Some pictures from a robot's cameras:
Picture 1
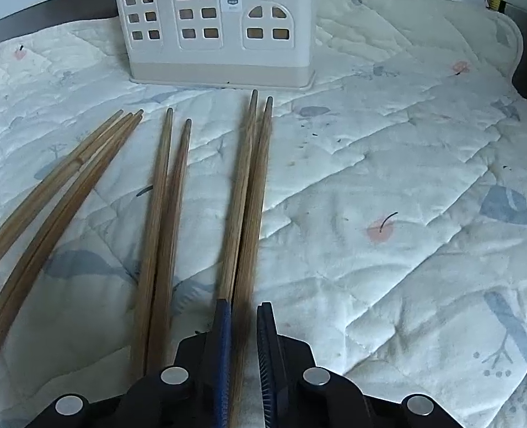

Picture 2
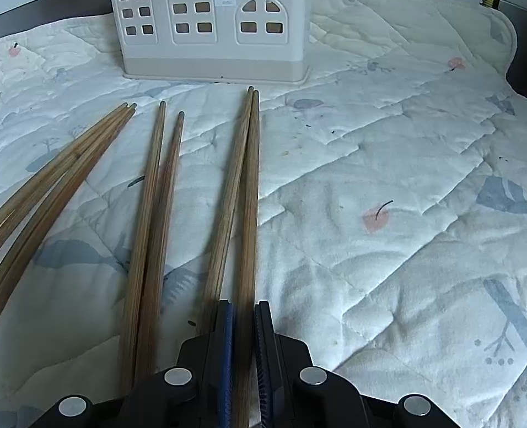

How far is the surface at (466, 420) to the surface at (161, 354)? That's roughly 117 millimetres.
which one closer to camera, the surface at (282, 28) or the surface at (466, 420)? The closer one is the surface at (466, 420).
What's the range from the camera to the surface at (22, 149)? About 223 millimetres from the camera.
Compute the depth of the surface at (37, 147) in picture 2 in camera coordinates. I'd say 224 millimetres.
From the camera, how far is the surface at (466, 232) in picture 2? The camera is 154 millimetres from the surface at (466, 232) in picture 2.
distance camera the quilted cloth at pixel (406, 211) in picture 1 About 175 millimetres.
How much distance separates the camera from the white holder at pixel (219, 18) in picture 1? 254 millimetres from the camera.
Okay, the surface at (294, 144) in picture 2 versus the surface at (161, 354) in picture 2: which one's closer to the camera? The surface at (161, 354) in picture 2 is closer to the camera.
